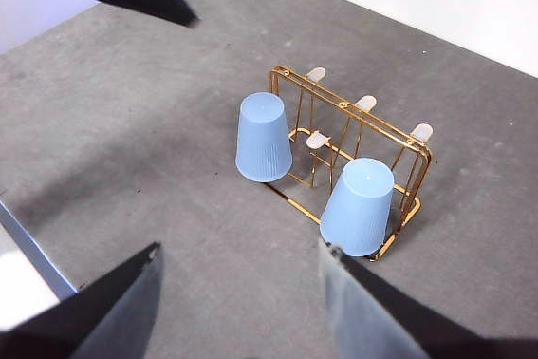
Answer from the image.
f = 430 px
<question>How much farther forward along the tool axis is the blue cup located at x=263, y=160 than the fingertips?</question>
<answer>~415 mm.</answer>
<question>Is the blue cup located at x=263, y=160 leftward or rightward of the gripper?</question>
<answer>Right.</answer>
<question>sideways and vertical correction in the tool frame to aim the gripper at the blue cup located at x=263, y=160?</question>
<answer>Right 21 mm, then down 119 mm.</answer>
